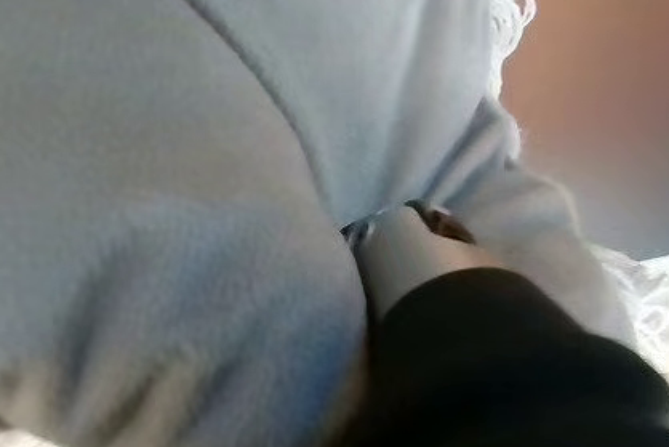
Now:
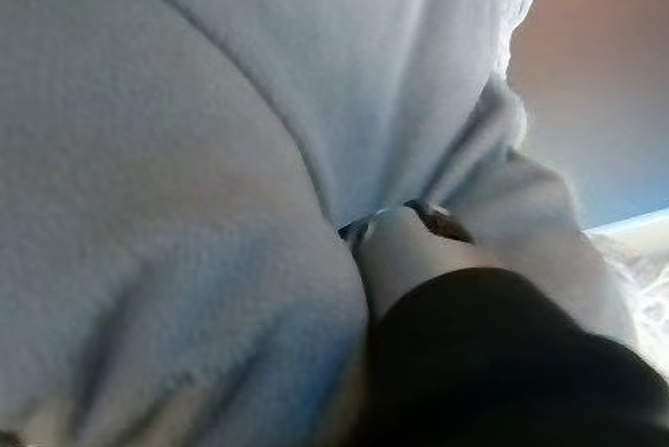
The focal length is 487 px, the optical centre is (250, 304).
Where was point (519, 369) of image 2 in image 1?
on the gripper
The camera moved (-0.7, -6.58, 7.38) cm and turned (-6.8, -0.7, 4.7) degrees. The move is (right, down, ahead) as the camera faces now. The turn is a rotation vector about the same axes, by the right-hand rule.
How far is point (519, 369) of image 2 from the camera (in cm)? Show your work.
Match in image 1: it moves with the camera, so can't triangulate
Estimated depth: about 4.8 cm
